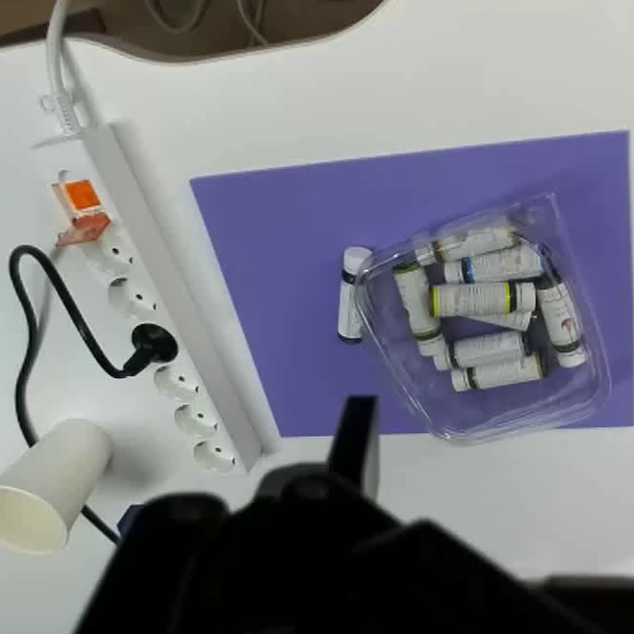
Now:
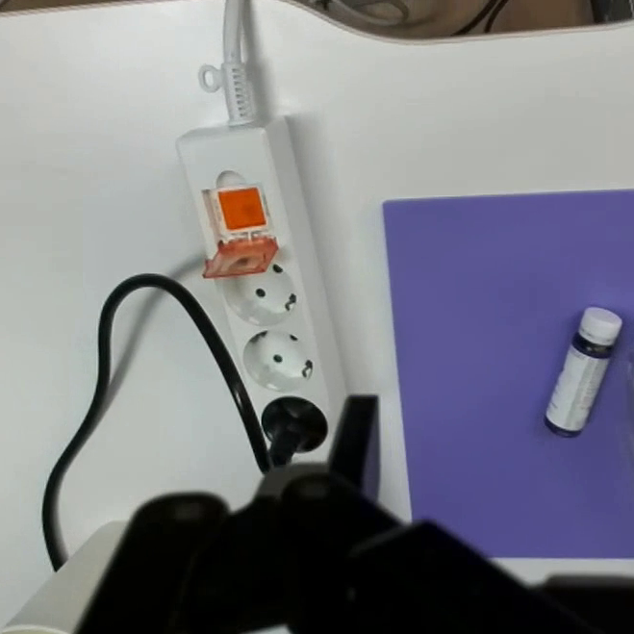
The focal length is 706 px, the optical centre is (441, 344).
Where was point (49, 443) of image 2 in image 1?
[8, 365]
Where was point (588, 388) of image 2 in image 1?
[356, 307]
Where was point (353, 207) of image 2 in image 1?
[171, 184]
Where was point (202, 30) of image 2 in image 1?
[35, 70]
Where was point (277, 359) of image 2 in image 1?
[139, 296]
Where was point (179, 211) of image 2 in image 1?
[53, 195]
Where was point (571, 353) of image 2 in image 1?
[342, 284]
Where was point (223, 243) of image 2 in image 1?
[76, 219]
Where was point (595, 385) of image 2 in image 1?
[359, 304]
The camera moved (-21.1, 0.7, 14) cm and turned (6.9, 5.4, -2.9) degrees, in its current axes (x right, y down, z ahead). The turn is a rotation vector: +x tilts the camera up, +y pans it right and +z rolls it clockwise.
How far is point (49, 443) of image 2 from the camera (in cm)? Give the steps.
Match in image 1: (8, 365)
Lens distortion: small
With the camera's turn undone = (8, 365) rotated by (-6.9, -5.4, 2.9) degrees = (-97, 430)
Shift in x = -97 - 49 = -146 px
Pixels from centre = -97 - 441 = -538 px
Depth = (focal length × move right - pixels from centre × move ahead) / shift = (706 × (-21.1) - (-538) × 14) / (-146) = (-14896.6 - (-7532)) / (-146) = -7364.6 / (-146) = 50.4 cm
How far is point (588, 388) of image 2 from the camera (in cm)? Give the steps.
Match in image 1: (356, 307)
Lens distortion: small
With the camera's turn undone = (356, 307) rotated by (-6.9, -5.4, 2.9) degrees = (287, 386)
Shift in x = 287 - 588 = -301 px
Pixels from centre = 287 - 441 = -154 px
Depth = (focal length × move right - pixels from centre × move ahead) / shift = (706 × (-21.1) - (-154) × 14) / (-301) = (-14896.6 - (-2156)) / (-301) = -12740.6 / (-301) = 42.3 cm
